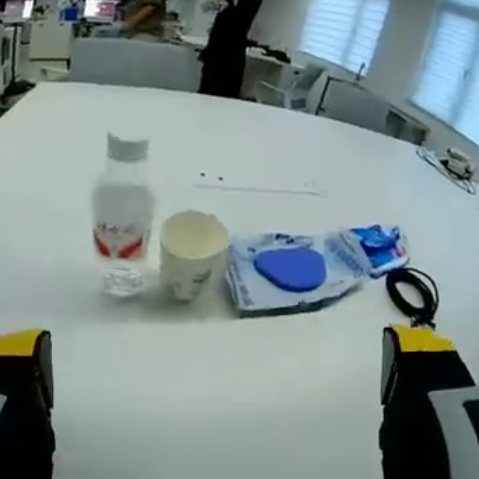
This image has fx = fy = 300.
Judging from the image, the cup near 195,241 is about 0.091 metres long.
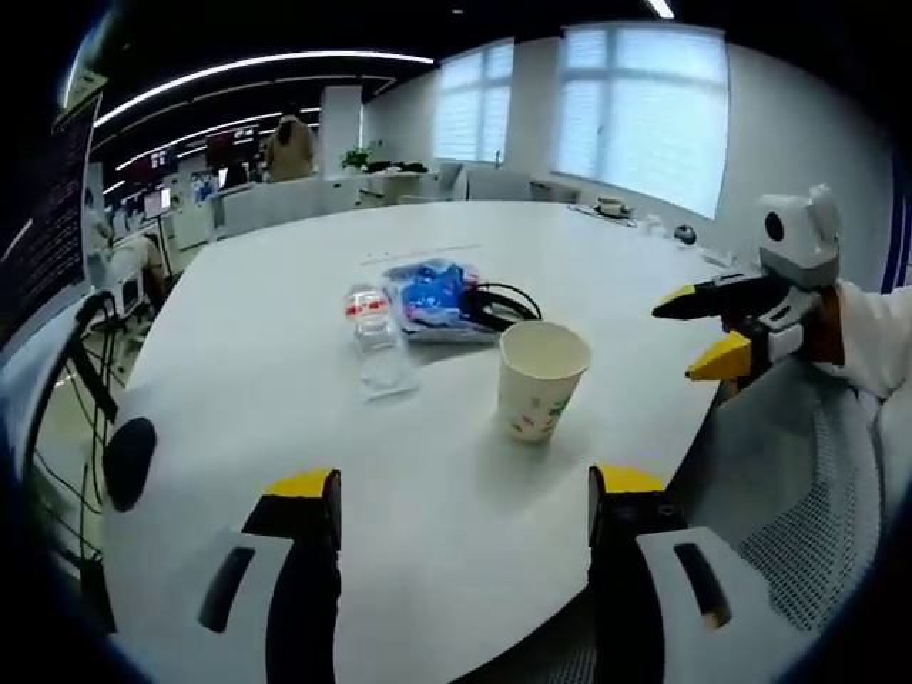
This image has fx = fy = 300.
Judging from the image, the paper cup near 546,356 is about 0.094 metres long.
